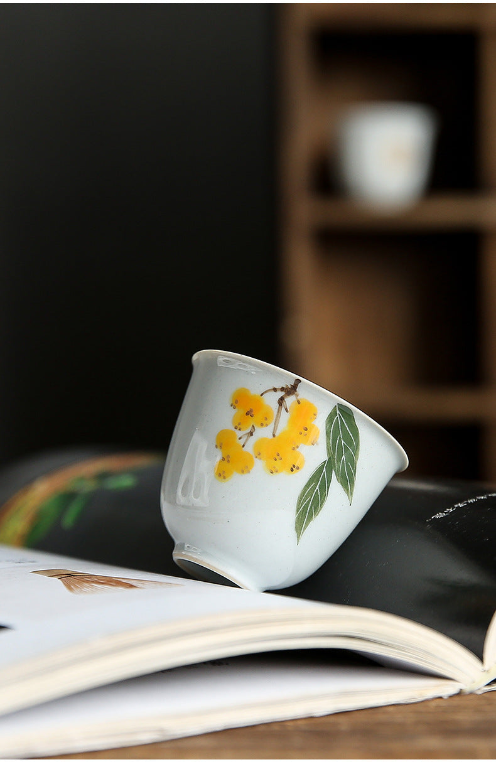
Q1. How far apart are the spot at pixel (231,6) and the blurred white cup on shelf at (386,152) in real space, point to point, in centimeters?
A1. approx. 25.1cm

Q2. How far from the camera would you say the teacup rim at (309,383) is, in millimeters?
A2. approx. 367mm

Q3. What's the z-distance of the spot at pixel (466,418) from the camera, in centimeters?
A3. approx. 90.4cm

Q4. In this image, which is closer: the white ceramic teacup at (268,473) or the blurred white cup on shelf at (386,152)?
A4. the white ceramic teacup

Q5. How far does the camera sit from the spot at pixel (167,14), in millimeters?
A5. approx. 1071mm

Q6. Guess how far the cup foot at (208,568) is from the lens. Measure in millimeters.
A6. approx. 372mm

